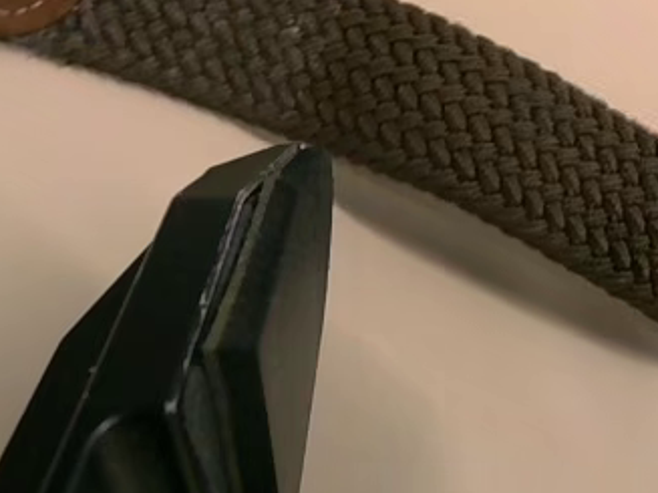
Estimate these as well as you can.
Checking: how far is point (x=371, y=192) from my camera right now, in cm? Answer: 14.4
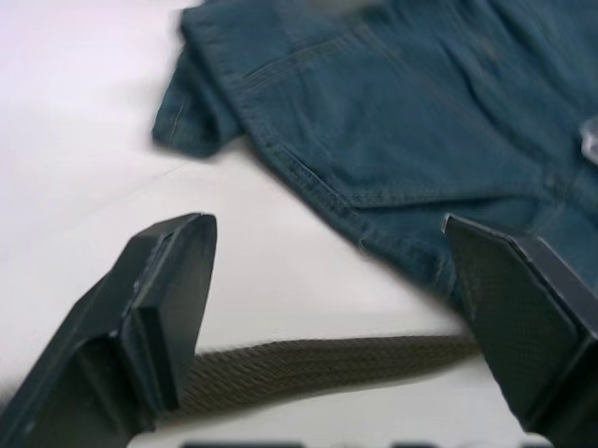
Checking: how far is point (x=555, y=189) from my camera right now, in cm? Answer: 26.7
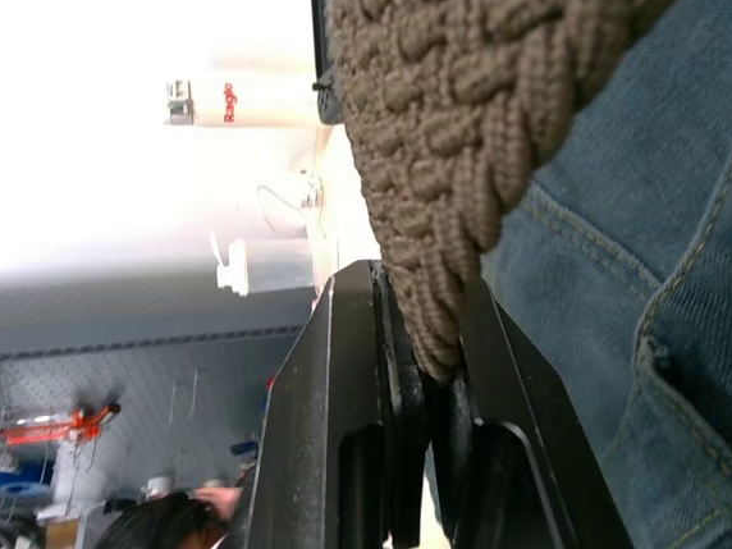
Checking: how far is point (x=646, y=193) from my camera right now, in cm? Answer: 17.3
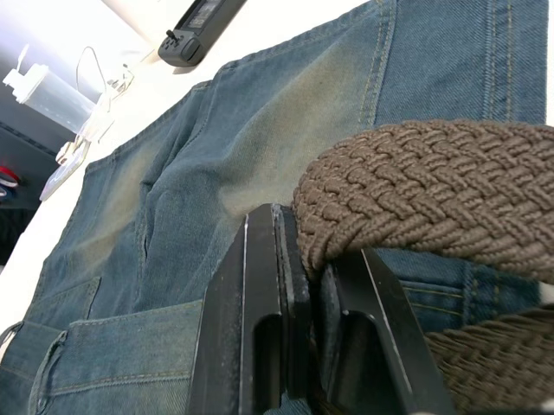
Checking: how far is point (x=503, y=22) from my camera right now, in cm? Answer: 15.8
